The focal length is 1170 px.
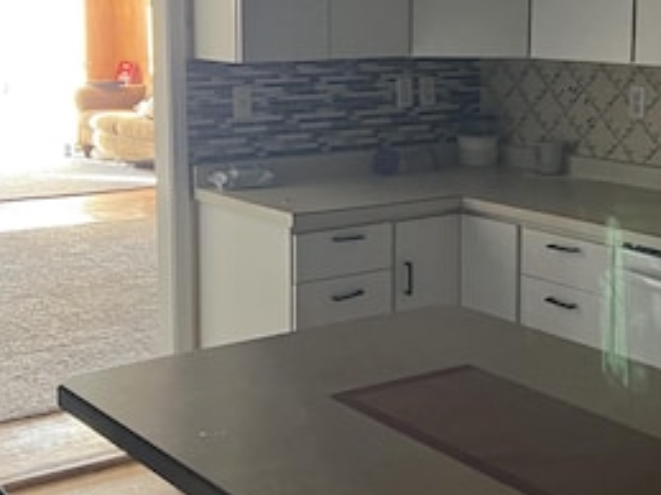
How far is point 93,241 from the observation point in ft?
24.0

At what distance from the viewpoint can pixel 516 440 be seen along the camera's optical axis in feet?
5.65

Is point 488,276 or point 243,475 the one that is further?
point 488,276

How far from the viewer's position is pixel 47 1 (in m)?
12.3

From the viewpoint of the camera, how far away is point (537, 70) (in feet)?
14.3

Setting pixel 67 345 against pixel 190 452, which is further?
pixel 67 345

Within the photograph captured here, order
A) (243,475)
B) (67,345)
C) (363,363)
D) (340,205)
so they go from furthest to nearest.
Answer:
(67,345) → (340,205) → (363,363) → (243,475)

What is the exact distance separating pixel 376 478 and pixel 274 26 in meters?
2.42

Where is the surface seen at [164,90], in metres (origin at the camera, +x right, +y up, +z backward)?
(-0.56, 0.53, -3.96)

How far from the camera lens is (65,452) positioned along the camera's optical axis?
4.04m

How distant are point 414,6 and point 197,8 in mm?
746

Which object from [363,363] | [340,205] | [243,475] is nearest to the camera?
[243,475]

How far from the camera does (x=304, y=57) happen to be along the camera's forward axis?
3.83 metres

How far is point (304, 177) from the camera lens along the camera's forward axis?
4.19 m

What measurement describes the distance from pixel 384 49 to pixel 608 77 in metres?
0.81

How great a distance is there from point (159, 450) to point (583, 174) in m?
2.80

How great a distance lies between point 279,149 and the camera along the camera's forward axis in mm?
4190

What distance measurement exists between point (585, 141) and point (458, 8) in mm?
692

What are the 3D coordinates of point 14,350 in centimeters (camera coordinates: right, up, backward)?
(-137, -44, -514)

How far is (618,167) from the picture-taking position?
4046 mm

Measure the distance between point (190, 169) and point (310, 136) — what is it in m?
0.47

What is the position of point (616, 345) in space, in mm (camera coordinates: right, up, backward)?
(830, -283, -3408)

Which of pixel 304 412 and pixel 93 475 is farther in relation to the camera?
pixel 93 475
